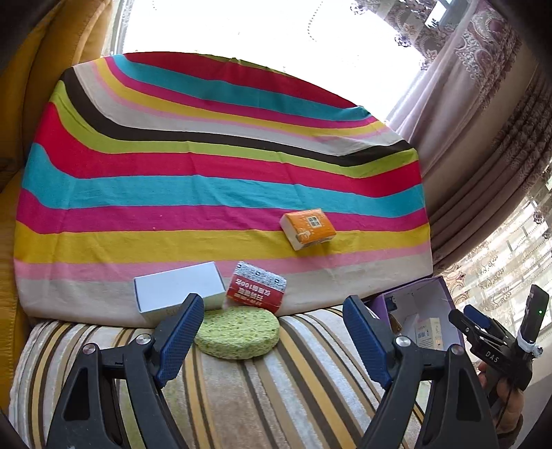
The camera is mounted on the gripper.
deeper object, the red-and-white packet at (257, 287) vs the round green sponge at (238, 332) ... The red-and-white packet.
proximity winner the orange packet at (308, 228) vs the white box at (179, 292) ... The white box.
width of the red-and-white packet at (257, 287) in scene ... 2.2 inches.
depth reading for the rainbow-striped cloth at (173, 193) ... 11.0 inches.
